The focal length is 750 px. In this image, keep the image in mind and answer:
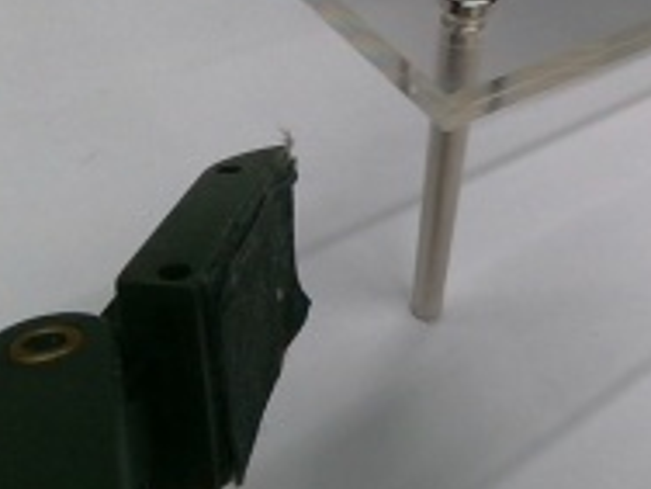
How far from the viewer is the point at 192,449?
0.254 feet

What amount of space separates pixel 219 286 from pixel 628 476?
0.316 ft

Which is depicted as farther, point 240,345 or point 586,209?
point 586,209

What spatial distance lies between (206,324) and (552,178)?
0.387 ft

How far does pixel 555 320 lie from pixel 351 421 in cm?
4.7

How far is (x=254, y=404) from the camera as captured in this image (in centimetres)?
8.6

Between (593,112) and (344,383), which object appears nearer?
(344,383)

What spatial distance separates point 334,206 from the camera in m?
0.16

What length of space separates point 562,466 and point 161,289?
0.301ft

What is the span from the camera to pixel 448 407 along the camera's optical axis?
13.8 cm

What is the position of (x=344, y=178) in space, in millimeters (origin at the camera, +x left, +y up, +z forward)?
(-5, 14, 164)

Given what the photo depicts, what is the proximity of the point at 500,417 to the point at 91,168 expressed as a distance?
94 millimetres

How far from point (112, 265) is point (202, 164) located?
0.03 metres

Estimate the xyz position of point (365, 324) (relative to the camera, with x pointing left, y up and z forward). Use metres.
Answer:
(-0.008, -0.015, 0.146)

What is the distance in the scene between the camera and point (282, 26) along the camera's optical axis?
0.612 feet

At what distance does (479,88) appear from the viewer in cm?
9.0

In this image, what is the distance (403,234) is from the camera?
0.517 feet

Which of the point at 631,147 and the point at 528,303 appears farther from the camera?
the point at 631,147

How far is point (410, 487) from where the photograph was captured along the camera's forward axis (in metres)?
0.13

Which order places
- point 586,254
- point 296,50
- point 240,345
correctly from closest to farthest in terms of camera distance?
point 240,345 → point 586,254 → point 296,50

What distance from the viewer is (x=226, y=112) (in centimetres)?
17.0

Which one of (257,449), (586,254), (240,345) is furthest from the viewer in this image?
(586,254)

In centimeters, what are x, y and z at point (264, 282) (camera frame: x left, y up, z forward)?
(0.7, -0.4, 8.9)
